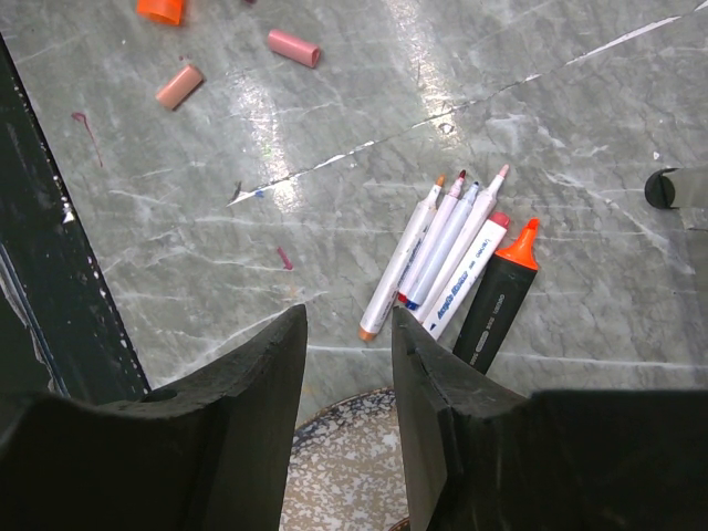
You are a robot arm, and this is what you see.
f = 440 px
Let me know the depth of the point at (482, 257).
0.256 m.
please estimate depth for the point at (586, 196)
I'd estimate 0.256 m.
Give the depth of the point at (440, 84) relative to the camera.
0.260 m.
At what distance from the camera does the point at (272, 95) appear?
I'd say 0.274 m.
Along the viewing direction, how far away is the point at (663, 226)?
0.253 m.
